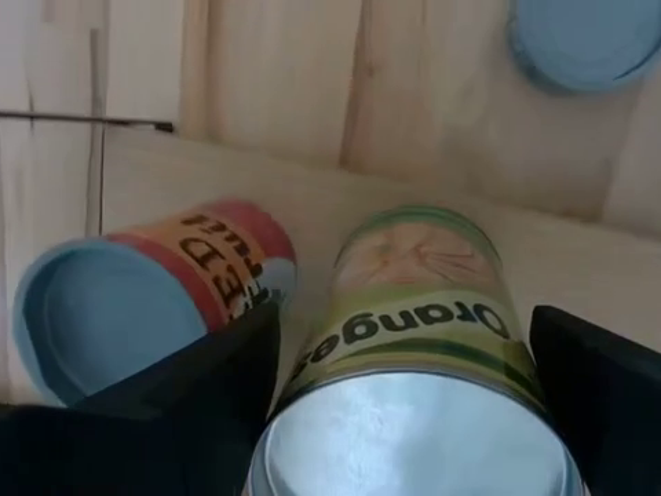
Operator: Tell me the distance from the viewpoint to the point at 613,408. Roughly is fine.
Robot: 0.07 meters.
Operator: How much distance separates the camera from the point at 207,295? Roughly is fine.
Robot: 0.14 meters.
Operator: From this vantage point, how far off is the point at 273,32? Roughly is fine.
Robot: 0.24 meters.
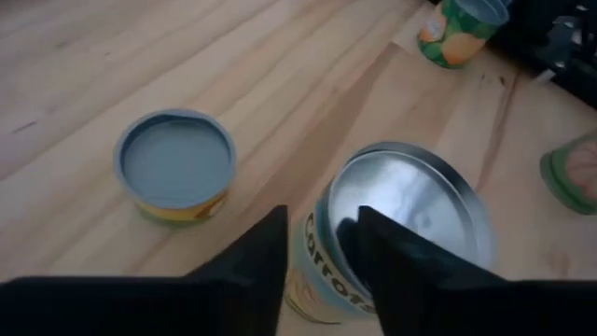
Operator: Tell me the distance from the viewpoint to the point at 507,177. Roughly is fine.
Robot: 0.26 meters.
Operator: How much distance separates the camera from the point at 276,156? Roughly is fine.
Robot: 0.21 meters.
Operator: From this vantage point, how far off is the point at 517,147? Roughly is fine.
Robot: 0.28 meters.
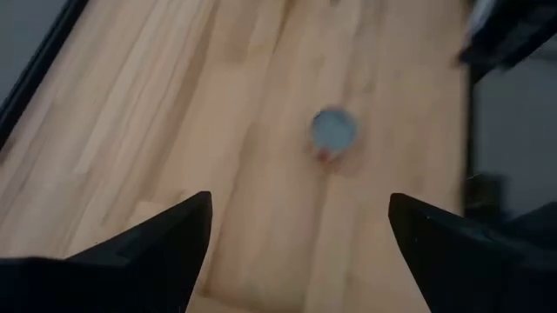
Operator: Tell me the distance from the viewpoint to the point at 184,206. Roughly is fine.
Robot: 0.09 meters.
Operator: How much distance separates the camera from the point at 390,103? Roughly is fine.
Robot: 0.49 meters.
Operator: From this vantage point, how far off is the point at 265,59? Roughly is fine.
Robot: 0.51 meters.
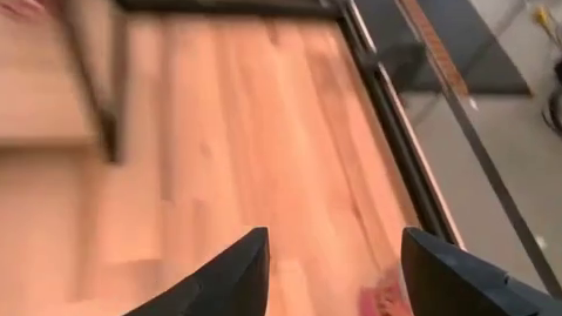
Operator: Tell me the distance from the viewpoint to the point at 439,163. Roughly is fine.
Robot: 1.63 meters.
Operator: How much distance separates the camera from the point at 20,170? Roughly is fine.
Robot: 0.34 meters.
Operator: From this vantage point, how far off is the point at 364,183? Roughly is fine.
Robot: 0.40 meters.
